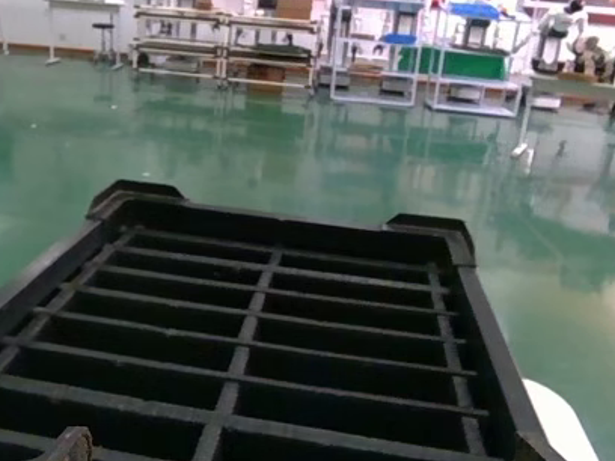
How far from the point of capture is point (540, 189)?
4.253m

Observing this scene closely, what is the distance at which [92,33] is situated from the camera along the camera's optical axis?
22.515 ft

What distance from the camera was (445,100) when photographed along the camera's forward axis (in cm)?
661.9

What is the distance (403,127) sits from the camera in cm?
586.8

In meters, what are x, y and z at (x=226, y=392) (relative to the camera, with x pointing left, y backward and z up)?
(0.047, -0.344, -0.093)

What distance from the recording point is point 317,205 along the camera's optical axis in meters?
3.357

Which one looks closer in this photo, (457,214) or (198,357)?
(198,357)

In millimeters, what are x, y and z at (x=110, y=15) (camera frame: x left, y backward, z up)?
(2361, -6786, 2579)

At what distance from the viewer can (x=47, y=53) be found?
7.070 meters

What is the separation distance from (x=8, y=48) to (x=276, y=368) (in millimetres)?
8028

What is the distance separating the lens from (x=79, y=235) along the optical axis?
46.3cm

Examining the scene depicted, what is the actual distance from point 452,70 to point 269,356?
6.139 metres

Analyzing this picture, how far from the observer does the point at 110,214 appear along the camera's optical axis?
506 mm

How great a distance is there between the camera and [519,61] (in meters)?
6.246

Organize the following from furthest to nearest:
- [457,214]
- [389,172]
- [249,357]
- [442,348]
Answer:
[389,172] > [457,214] > [442,348] > [249,357]

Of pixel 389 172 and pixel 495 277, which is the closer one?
pixel 495 277

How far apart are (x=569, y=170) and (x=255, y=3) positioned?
370.2cm

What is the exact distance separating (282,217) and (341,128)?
4.993m

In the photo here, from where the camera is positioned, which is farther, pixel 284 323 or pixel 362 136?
pixel 362 136

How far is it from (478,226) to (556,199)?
1.024 m

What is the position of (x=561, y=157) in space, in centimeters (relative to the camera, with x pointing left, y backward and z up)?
(-222.8, -531.9, 65.0)

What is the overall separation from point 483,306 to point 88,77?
6877 millimetres

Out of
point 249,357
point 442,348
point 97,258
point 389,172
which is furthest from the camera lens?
point 389,172
